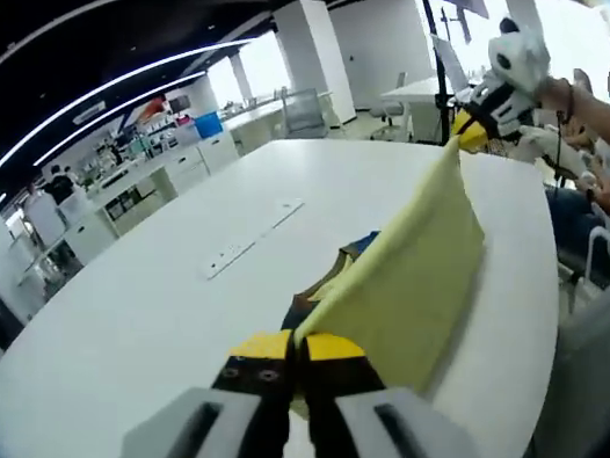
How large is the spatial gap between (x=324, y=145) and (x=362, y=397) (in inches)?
37.63

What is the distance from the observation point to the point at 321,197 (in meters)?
0.60

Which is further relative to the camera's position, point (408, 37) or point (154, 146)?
point (154, 146)

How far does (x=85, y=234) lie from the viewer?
1.49 m

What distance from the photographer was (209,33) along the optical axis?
10.941 ft

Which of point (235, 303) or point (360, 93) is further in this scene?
point (360, 93)

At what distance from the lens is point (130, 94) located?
424.2cm

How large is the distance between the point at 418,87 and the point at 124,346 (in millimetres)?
2976

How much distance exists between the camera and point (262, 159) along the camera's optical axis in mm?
1002

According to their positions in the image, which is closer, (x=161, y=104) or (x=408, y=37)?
(x=408, y=37)

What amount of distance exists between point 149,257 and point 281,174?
0.49m

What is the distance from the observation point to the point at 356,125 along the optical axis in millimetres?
3850

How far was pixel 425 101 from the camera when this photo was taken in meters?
1.75

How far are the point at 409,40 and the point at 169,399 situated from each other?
4.92 m

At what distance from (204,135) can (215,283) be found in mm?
2361

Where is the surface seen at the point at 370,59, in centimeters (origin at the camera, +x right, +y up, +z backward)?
(125.5, 315.2, -367.2)

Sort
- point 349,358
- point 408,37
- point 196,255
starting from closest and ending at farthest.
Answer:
1. point 349,358
2. point 196,255
3. point 408,37

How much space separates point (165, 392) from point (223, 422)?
0.33 meters

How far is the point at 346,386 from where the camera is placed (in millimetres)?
73

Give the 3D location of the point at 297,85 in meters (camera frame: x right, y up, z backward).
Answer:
(-0.111, 2.578, -3.867)

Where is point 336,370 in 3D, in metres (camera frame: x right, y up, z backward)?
(0.013, -0.055, -0.084)

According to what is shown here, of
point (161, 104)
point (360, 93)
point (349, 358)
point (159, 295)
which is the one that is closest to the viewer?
point (349, 358)

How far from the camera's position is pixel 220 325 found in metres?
0.35
